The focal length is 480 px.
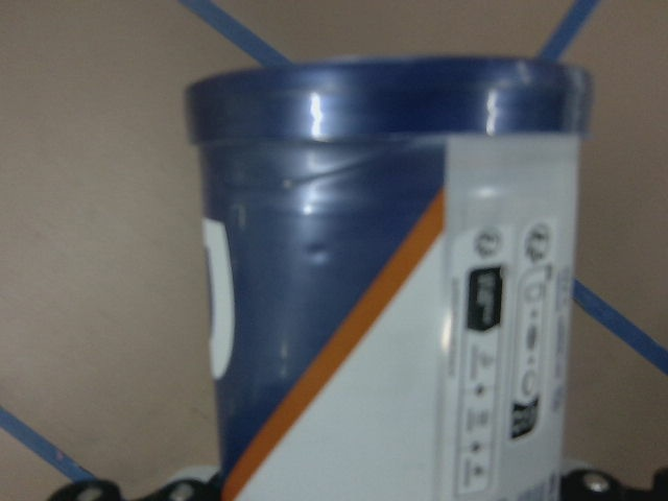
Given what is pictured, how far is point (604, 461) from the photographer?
0.257m

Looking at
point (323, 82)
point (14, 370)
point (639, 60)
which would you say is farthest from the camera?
point (14, 370)

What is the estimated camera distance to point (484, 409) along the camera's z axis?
102mm

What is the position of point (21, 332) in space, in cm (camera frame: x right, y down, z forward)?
(-17.0, 4.4, 26.2)

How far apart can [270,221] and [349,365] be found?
0.033 meters

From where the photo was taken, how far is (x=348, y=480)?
3.92 inches

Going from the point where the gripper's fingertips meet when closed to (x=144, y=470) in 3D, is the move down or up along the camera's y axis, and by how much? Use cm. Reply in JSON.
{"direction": "down", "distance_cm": 6.2}

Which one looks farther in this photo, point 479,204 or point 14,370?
point 14,370

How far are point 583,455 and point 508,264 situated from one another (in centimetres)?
21.5

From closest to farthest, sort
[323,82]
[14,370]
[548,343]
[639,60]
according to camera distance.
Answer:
[323,82] < [548,343] < [639,60] < [14,370]

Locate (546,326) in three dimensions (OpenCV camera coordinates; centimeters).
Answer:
(5.7, 2.0, 13.1)

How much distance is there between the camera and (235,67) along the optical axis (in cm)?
24.7

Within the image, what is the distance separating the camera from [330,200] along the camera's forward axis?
9.3 centimetres

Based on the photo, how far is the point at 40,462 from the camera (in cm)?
26.8

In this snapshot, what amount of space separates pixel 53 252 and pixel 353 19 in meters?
0.197

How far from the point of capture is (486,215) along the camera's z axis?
0.311 ft

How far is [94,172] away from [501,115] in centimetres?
22.6

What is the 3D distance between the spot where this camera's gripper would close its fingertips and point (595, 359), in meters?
0.155

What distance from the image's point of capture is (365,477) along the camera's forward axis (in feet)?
0.326

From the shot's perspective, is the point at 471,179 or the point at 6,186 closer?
the point at 471,179

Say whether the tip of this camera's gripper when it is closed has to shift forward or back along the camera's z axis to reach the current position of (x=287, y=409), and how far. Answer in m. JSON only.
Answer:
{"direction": "back", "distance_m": 0.059}

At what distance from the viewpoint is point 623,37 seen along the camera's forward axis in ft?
0.778

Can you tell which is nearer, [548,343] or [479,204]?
[479,204]

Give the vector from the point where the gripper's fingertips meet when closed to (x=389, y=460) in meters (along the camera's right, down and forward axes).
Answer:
(-0.001, -0.015, -0.062)

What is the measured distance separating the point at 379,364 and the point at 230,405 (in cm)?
3.8

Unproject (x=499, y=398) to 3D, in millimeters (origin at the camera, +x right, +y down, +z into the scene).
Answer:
(35, 31, 102)

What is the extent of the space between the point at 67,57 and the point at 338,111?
223 mm
